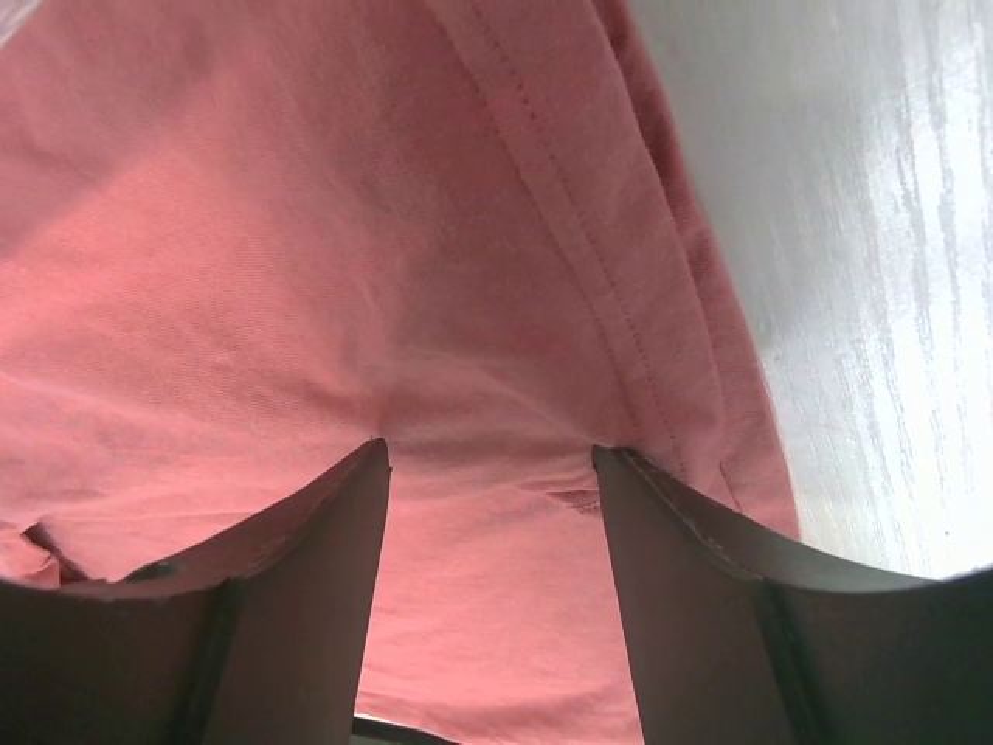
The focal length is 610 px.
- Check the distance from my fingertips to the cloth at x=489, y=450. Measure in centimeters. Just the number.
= 0.8
